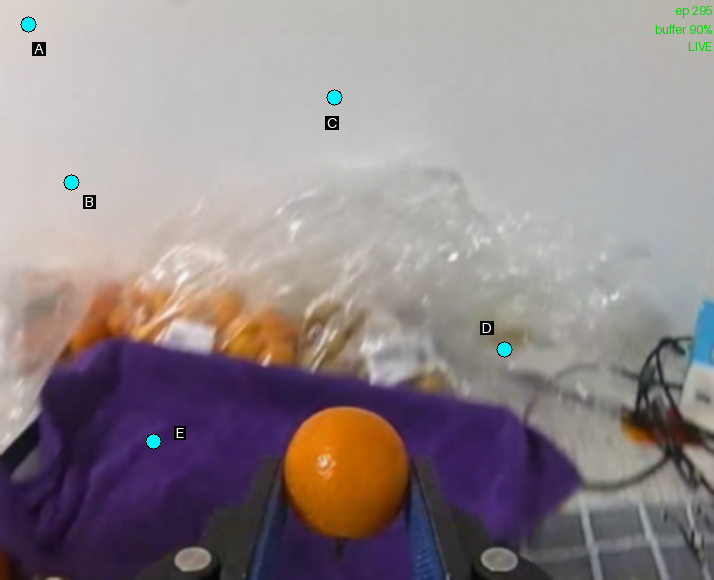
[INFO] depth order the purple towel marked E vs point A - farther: point A
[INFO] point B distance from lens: 0.463 m
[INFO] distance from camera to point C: 0.400 m
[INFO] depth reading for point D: 0.376 m
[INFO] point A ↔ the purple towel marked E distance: 0.485 m
